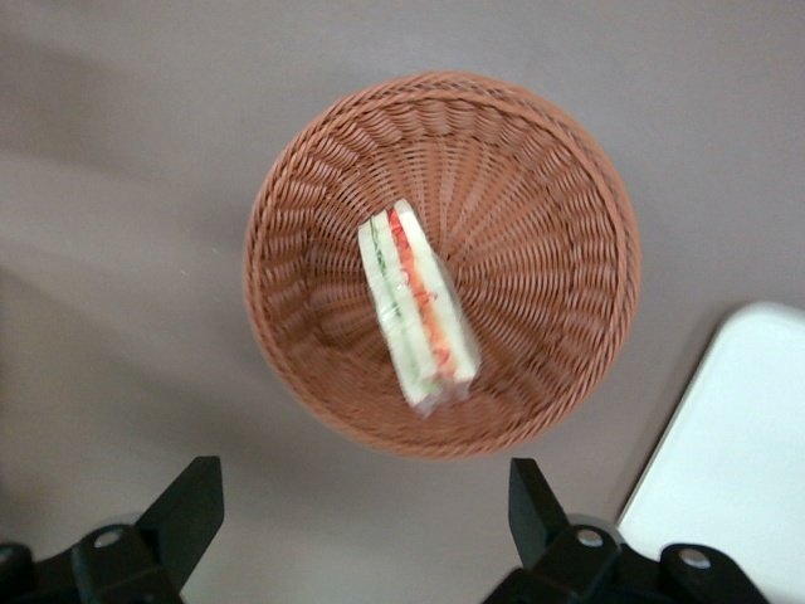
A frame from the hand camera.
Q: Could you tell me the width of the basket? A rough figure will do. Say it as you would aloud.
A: Twenty-nine centimetres.
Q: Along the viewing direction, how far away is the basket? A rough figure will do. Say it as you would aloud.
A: Thirty-eight centimetres.
